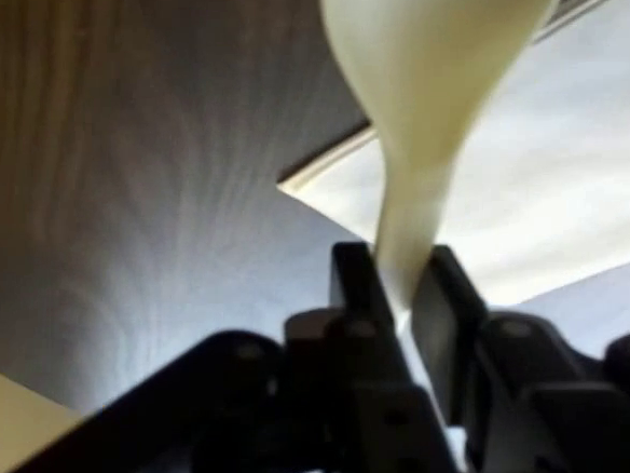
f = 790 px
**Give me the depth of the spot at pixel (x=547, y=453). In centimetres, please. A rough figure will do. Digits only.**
10

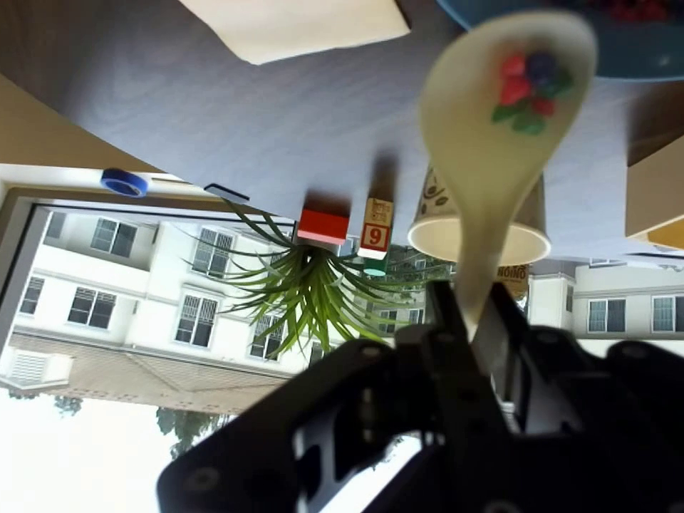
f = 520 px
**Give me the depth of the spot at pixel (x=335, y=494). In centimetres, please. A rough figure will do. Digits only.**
11

